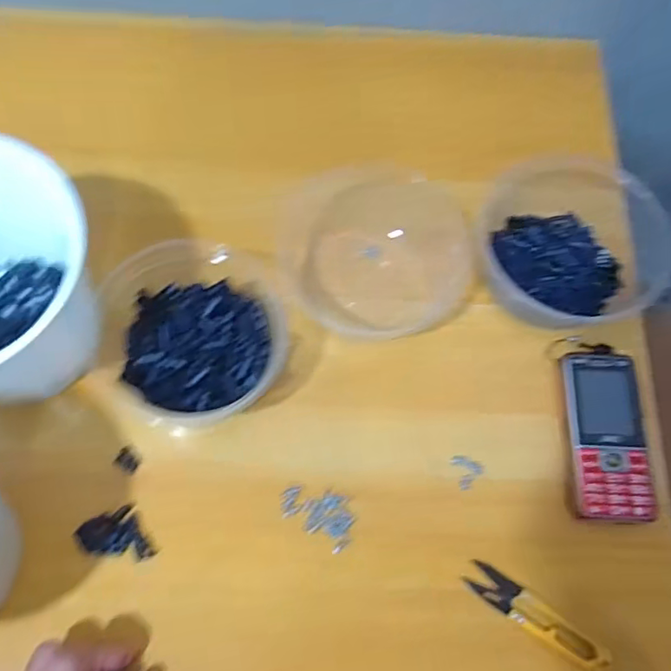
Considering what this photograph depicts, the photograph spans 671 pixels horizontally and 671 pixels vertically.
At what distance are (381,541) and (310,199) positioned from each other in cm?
27.8

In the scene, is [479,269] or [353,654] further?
[479,269]

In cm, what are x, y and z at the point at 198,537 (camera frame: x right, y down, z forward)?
(-9.9, 14.7, 38.4)

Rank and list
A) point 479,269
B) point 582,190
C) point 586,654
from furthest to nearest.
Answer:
point 582,190
point 479,269
point 586,654

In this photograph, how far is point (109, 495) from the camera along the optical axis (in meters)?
0.381

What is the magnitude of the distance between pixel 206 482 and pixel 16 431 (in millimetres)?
142

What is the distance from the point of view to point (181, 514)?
387 millimetres

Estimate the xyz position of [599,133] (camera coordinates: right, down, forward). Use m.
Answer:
(0.236, -0.177, 0.549)

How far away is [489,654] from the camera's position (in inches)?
14.62

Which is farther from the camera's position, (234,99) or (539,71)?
(539,71)

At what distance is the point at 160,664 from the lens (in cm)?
34.0

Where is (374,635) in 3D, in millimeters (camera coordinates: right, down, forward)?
(28, 216, 377)

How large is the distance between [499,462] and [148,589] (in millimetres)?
271

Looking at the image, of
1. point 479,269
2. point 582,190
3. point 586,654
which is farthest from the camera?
point 582,190

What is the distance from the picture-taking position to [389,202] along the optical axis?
0.476 metres

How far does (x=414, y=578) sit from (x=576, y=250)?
29.6cm

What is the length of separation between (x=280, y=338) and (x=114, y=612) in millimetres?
219

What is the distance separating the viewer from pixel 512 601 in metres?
0.378

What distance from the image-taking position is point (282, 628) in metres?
0.371

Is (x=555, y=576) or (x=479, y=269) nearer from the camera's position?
(x=555, y=576)

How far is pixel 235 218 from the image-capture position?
480 millimetres

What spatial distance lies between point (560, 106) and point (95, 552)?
1.758ft

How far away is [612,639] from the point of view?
371mm
